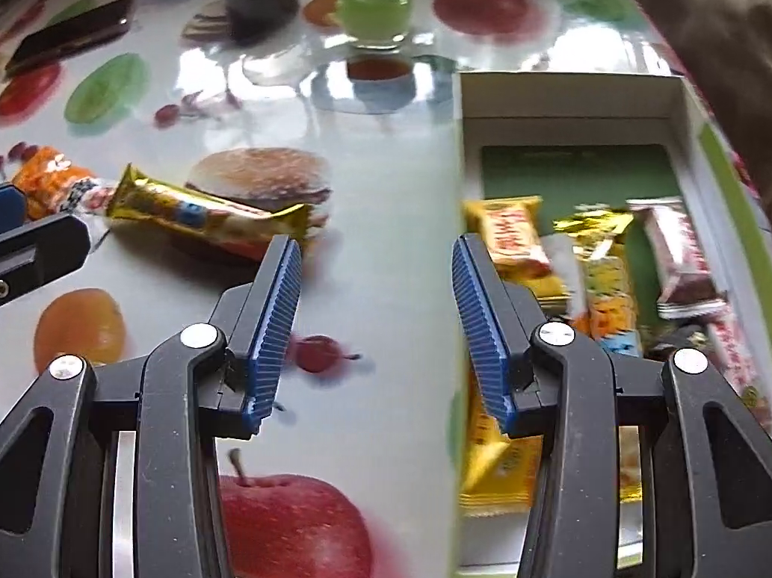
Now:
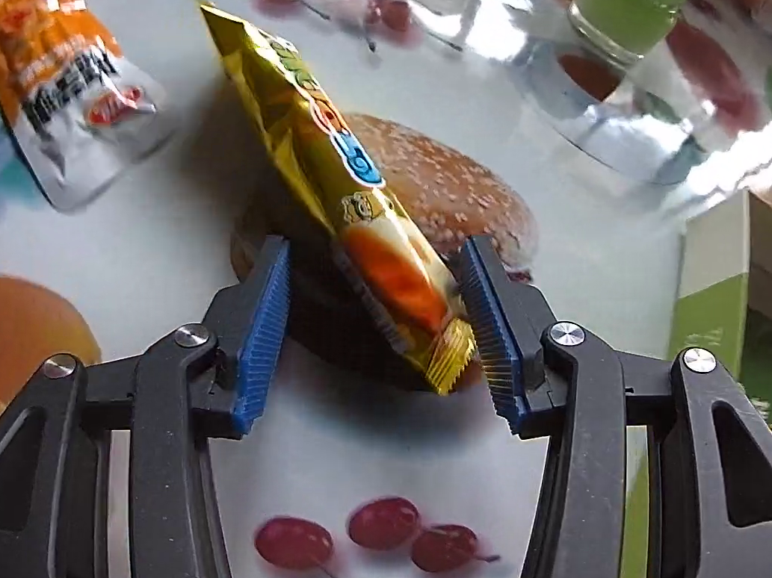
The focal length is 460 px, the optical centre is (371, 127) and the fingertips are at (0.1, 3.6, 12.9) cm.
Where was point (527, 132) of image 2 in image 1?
[344, 127]
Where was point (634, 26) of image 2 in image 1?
[378, 23]
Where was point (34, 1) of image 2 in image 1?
[42, 170]
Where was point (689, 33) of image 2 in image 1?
out of view
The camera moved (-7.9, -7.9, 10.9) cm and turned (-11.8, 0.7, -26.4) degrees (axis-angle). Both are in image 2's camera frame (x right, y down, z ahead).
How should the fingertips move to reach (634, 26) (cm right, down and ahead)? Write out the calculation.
Match in image 1: (378, 23)
Lens distortion: too large to triangulate
Depth by eye ≈ 19.4 cm
Right of the camera ≈ 12.8 cm
Down from the camera ≈ -4.9 cm
From the fingertips = (right, down, depth) - fingertips = (12.8, -4.9, 19.4) - (0.1, 3.6, 12.9) = (12.7, -8.5, 6.5) cm
Between the fingers? no
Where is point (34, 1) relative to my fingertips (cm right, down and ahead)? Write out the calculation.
Match in image 1: (42, 170)
Lens distortion: too large to triangulate
Depth by eye ≈ 14.4 cm
Right of the camera ≈ -13.6 cm
Down from the camera ≈ -5.1 cm
From the fingertips = (right, down, depth) - fingertips = (-13.6, -5.1, 14.4) - (0.1, 3.6, 12.9) = (-13.7, -8.7, 1.5) cm
Between the fingers? no
